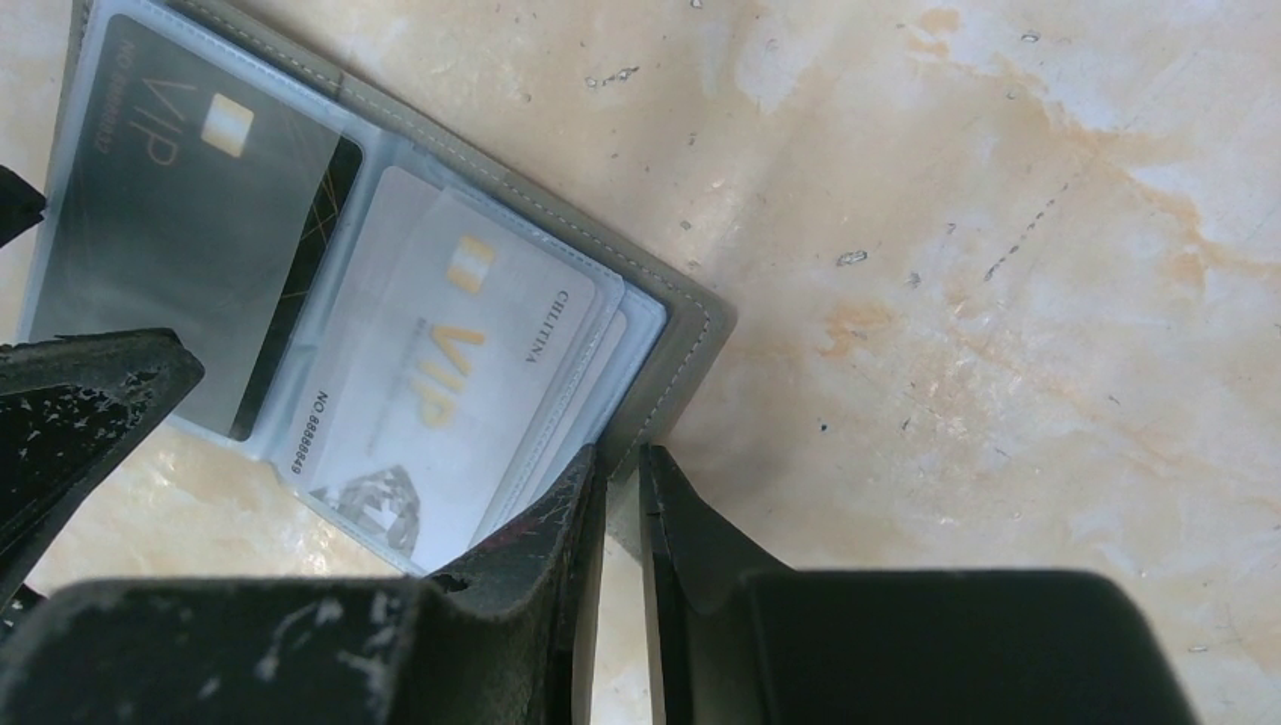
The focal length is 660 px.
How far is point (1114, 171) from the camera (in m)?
0.12
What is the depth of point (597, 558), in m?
0.14
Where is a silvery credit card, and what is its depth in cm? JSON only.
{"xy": [459, 316], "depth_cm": 14.0}
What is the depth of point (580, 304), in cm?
13.3
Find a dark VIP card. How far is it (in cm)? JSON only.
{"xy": [210, 180], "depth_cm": 14.2}
